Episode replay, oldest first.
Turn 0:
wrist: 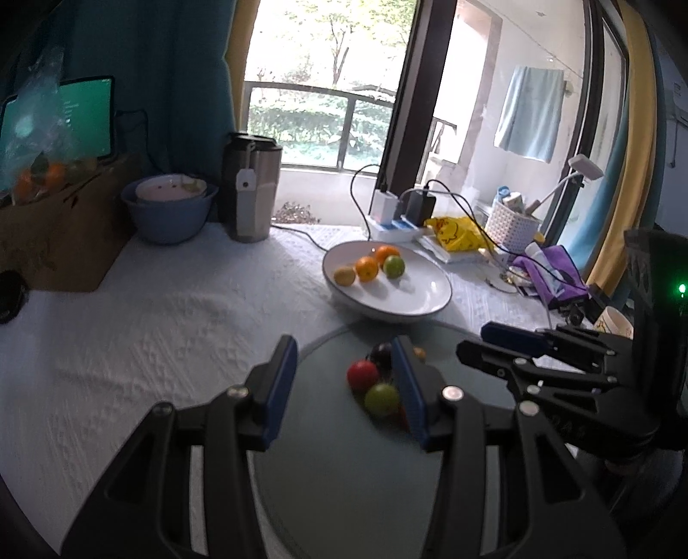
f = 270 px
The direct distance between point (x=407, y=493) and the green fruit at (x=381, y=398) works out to 0.085 m.
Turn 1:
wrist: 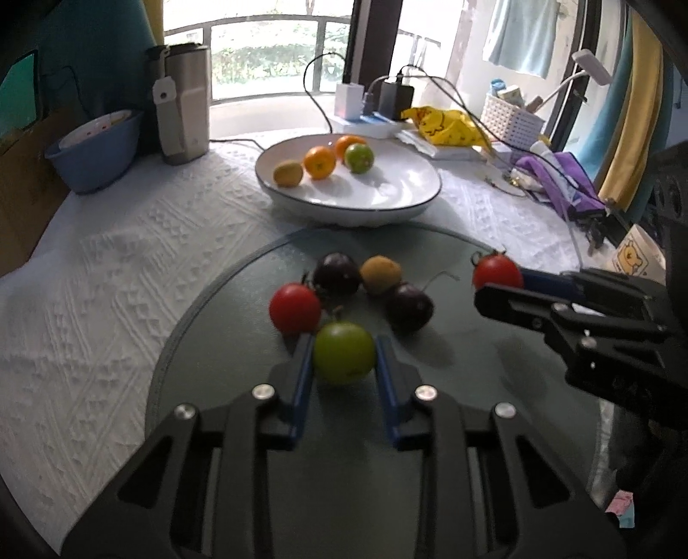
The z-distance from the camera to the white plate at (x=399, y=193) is 0.246 m.
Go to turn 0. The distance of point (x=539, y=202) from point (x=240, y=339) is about 0.643 m.
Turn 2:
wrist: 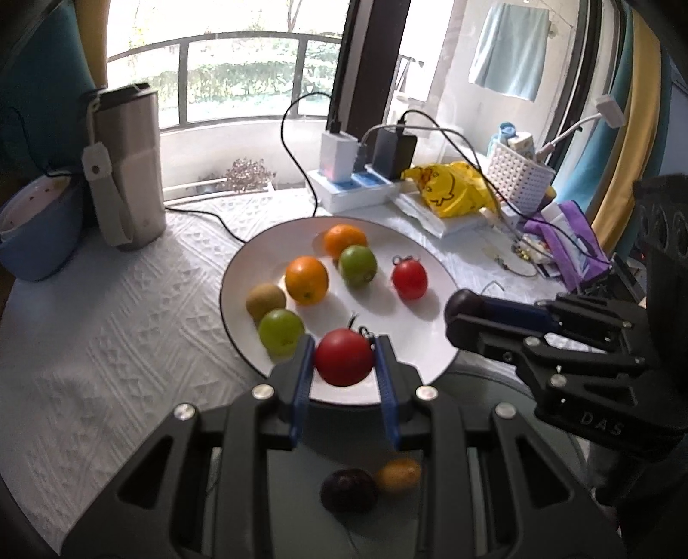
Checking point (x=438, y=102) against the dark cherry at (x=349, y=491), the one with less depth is the dark cherry at (x=349, y=491).
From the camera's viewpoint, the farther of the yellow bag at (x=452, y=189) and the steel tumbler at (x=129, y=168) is the yellow bag.
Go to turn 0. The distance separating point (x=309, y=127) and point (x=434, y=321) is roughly 1.818 m.
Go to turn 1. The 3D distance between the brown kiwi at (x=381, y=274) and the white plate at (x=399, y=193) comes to 0.126 m.
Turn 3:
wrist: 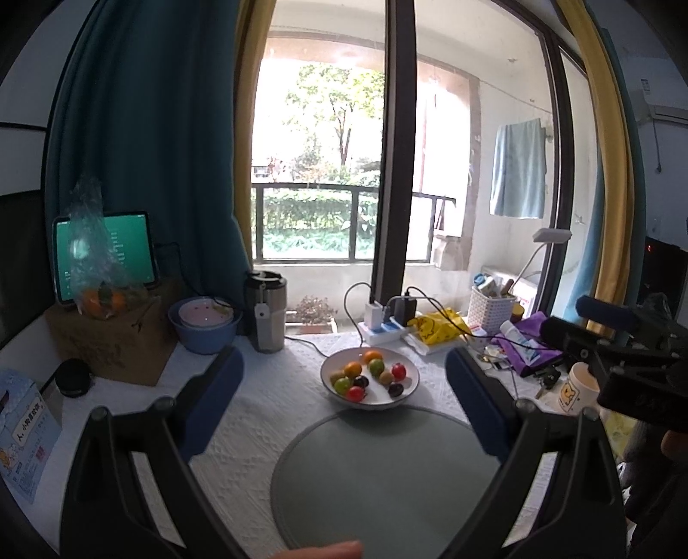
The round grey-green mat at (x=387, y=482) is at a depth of 0.258 m.
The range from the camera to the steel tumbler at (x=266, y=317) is 0.490 m.
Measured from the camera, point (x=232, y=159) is 0.408 m away.
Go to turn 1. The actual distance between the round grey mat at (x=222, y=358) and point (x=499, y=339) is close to 0.176 m.
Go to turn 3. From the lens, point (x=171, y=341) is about 0.467 m away.
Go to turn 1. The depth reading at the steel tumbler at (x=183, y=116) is 0.228 m.
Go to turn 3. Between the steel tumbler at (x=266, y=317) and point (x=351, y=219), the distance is 1.700 m.
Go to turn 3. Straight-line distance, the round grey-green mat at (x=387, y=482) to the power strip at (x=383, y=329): 0.383 m.
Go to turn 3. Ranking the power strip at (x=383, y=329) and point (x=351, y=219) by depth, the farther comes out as point (x=351, y=219).
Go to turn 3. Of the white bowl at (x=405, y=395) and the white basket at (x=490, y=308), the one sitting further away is the white basket.
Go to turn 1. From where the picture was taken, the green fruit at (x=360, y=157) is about 0.248 m away.
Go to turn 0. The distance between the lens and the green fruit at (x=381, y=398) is 0.194 m.
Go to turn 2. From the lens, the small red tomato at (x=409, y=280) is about 0.201 m away.
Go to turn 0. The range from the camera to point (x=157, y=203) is 0.278 m.
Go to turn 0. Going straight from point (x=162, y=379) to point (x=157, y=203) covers 0.229 m.
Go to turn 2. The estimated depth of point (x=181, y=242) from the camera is 0.230 m.
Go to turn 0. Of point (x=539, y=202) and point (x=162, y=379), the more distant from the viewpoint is point (x=539, y=202).
